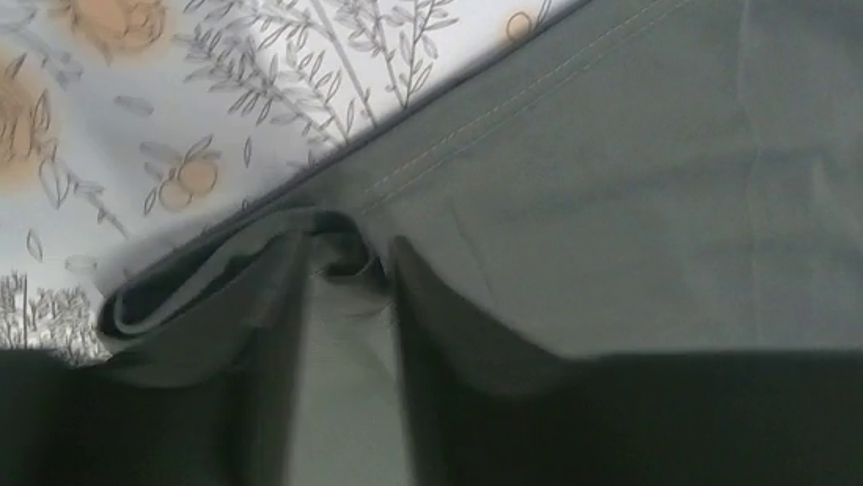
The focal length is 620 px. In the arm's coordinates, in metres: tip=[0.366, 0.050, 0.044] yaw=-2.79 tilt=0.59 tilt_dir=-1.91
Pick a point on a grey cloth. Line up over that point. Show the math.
Grey cloth: pixel (638, 184)
Spot straight below the gripper: (306, 201)
Offset right in the image ≈ 0.124 m
Offset up in the image ≈ -0.017 m, ignoring height (the point only appears above the landing spot because of the viewpoint)
Image right, in the arm's axes = (cos(yaw), sin(yaw)) = (cos(-2.79), sin(-2.79)) = (-0.939, -0.344)
Image up, in the arm's axes = (-sin(yaw), cos(yaw)) = (0.344, -0.939)
Move = offset right * image right + offset up * image up = 0.124 * (-0.939, -0.344) + (-0.017) * (0.344, -0.939) = (-0.122, -0.027) m
Target = tip + move = (0.366, 0.050) + (-0.122, -0.027) = (0.244, 0.023) m
Length of the move = sqrt((-0.122)^2 + (-0.027)^2) = 0.125 m
Lined up before the move (within 0.02 m)? 0.125 >= 0.02, so no
